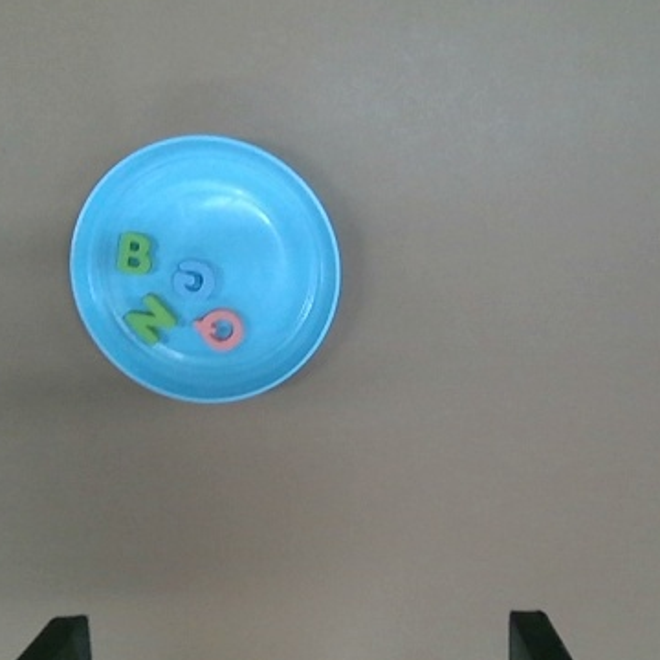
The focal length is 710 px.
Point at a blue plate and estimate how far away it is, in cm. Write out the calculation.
Location: (206, 250)
Endpoints: (109, 173), (302, 366)
Size in pixels = √((302 − 109)² + (366 − 173)²) = 273 px
Physical size ≈ 19.9 cm
Distance from the camera = focal length × physical size / size in pixels = 710 × 19.9 / 273 = 51.8 cm
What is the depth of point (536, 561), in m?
0.623
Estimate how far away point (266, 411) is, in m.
0.579
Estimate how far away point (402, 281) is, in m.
0.555
